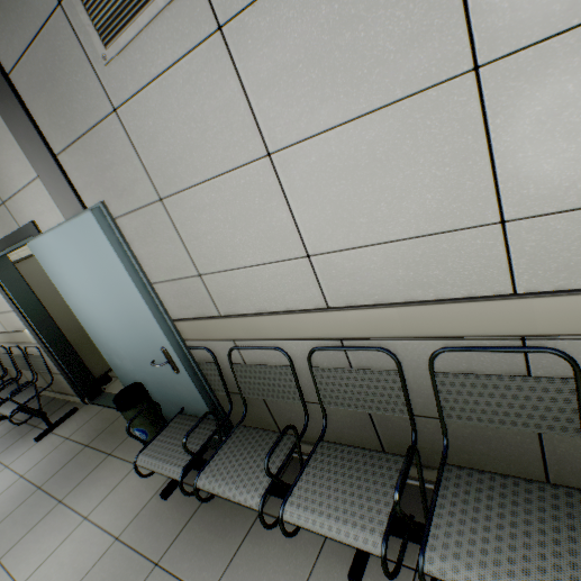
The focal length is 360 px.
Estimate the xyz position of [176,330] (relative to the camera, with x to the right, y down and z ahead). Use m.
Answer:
(-0.74, 0.27, 2.38)

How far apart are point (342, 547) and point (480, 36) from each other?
7.52 ft

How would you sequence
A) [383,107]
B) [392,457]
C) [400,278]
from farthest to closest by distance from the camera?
1. [392,457]
2. [400,278]
3. [383,107]

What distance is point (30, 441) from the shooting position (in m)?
4.44

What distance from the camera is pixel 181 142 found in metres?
1.76

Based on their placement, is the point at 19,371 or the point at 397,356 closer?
the point at 397,356

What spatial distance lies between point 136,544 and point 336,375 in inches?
73.9

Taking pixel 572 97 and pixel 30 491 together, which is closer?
pixel 572 97

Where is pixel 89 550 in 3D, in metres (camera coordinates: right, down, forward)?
(-1.42, 1.84, 2.57)

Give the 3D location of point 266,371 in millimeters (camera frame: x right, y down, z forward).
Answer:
(-144, 502, 2234)

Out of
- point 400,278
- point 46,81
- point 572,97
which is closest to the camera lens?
point 572,97

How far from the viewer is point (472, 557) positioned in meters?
1.25

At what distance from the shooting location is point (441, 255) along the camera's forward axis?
1.39 metres

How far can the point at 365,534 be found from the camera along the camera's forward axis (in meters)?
1.47

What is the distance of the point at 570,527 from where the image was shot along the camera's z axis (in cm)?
122

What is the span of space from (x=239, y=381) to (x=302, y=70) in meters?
1.84

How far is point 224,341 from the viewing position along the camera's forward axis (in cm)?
244

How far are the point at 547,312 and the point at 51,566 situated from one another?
345 cm

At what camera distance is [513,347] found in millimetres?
1374

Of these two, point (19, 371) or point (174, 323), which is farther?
point (19, 371)

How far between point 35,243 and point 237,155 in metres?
2.19

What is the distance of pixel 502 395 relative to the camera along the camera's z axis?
1.46 metres

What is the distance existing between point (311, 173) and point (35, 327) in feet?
14.1
